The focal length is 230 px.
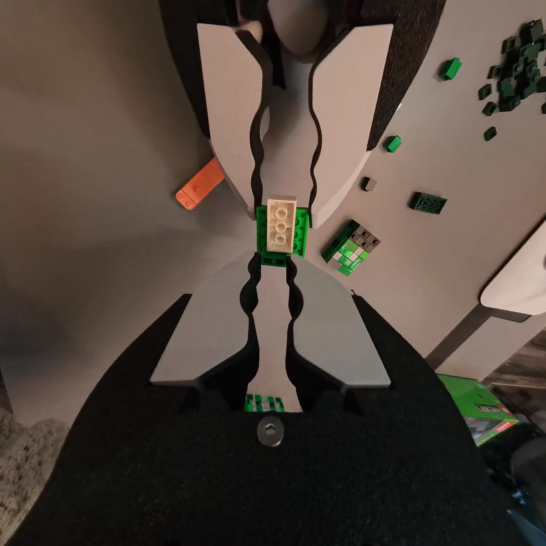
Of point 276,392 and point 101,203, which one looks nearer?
point 101,203

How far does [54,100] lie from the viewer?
0.15 meters

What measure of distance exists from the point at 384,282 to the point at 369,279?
22mm

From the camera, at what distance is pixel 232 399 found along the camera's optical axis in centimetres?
33.7

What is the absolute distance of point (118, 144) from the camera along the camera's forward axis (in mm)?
165

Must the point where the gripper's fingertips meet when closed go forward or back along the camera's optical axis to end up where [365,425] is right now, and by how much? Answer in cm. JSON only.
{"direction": "back", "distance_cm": 9.3}

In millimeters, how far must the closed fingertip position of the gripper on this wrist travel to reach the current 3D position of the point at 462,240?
253

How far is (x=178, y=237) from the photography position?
0.21m

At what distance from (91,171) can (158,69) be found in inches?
3.39

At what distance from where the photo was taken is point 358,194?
21.6cm

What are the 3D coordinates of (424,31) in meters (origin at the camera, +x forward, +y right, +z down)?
(0.076, 0.051, -0.081)

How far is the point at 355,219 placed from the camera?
229mm

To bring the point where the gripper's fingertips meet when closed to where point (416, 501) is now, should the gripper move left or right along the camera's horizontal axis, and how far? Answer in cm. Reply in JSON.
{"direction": "right", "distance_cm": 2.5}

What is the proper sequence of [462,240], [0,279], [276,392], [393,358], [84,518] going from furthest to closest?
[276,392] → [462,240] → [0,279] → [393,358] → [84,518]

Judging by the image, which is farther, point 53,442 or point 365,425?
point 53,442

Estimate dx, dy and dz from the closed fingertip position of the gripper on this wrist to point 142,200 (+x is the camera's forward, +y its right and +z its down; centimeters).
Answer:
(4.4, -10.7, -4.9)

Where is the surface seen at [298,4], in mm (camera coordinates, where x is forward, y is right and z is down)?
(91, 10, -107)

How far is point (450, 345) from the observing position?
376mm

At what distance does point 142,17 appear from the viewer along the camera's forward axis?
13.6 centimetres

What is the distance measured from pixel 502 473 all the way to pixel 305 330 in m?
3.36

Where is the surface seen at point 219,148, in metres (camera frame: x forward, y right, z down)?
(0.118, -0.027, -0.064)

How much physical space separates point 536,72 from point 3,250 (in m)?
0.45

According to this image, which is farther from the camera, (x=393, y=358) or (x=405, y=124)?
(x=405, y=124)

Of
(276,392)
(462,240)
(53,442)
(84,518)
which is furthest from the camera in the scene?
(276,392)

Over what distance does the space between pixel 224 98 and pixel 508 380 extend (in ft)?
10.01

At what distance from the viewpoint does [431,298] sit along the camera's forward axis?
308 mm

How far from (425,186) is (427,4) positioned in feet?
0.59
